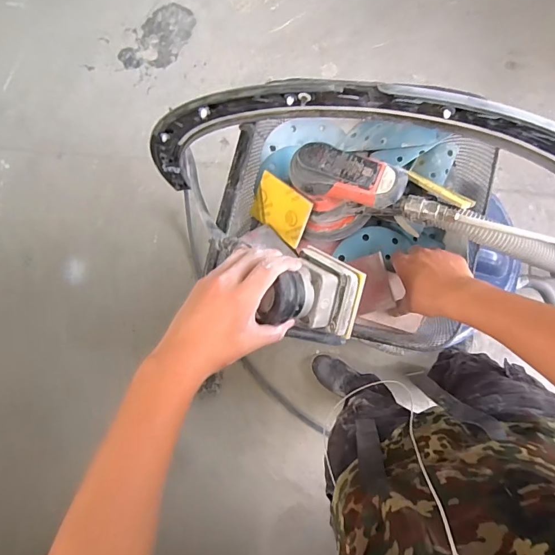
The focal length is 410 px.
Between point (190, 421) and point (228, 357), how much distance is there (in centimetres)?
105.0

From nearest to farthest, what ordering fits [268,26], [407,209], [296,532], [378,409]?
[407,209] < [378,409] < [296,532] < [268,26]

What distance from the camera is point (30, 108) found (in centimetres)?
144.7

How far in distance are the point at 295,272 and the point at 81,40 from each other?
151.0cm

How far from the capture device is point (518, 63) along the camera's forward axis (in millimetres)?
1340

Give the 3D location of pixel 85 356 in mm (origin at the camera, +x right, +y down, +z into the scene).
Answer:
(-658, 272, 1488)

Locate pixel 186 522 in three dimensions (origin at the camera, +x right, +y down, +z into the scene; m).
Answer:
(-0.295, 0.807, 1.407)

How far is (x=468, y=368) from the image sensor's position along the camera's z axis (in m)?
0.825

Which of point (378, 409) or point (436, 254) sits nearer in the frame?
point (436, 254)

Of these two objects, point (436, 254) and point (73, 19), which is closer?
point (436, 254)

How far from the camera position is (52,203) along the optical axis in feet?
4.651

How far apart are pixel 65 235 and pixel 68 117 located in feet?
1.301

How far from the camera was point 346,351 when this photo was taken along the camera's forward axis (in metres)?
1.319

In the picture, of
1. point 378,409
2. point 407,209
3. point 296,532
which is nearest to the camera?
point 407,209

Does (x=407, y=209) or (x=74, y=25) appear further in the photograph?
(x=74, y=25)

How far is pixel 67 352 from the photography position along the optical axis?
4.866 ft

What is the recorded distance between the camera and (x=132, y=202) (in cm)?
139.4

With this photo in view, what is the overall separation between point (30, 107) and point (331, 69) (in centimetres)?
103.3

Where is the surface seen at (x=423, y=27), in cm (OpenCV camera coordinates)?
(52.5, -89.3, 141.2)

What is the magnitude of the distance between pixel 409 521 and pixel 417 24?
1.591 meters

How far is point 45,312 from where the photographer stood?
57.07 inches

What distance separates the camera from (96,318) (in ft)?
4.805

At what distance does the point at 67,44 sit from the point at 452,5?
1.374 metres
